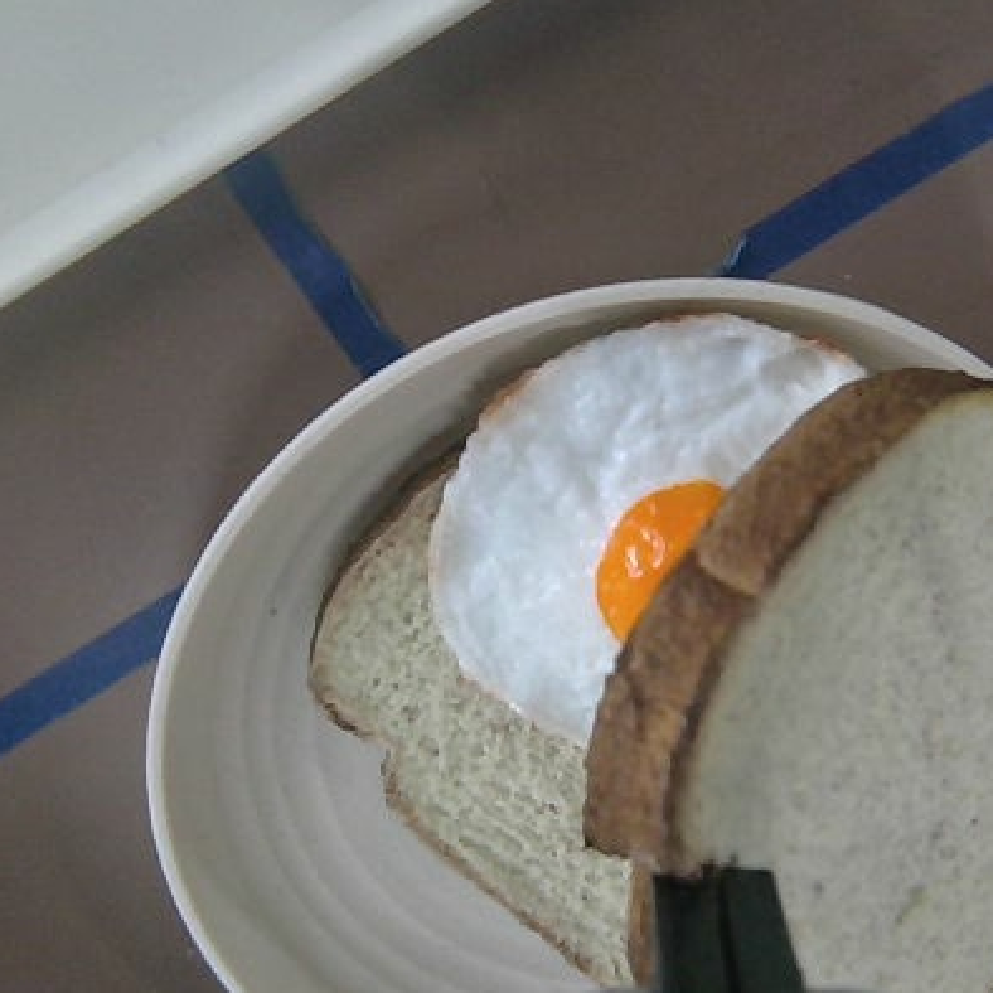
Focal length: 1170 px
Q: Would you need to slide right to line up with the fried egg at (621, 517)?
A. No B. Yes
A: A
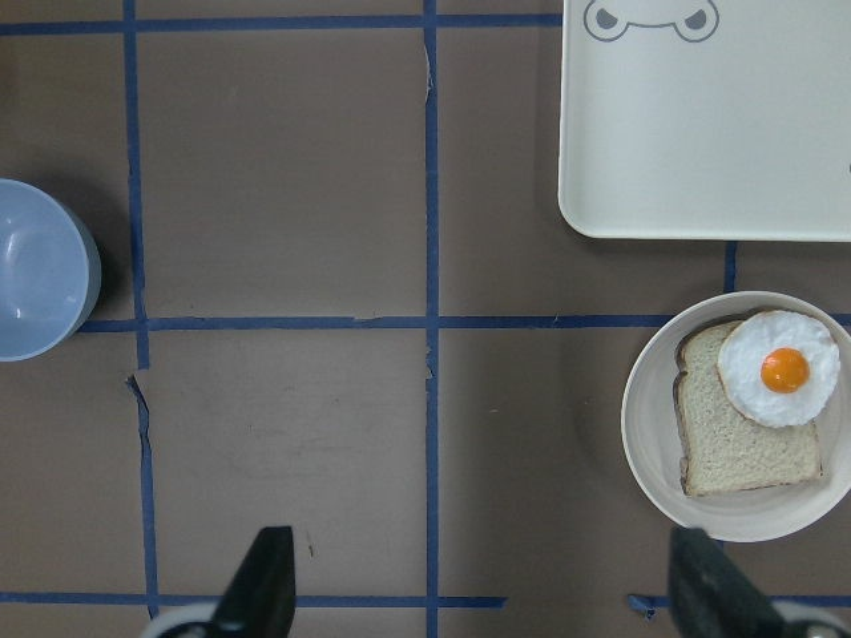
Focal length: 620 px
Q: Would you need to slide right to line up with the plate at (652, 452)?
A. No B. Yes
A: B
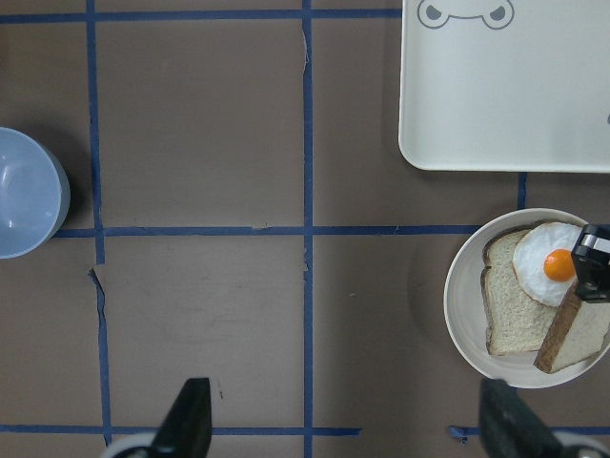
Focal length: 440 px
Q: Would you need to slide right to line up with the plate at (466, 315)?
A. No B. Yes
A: B
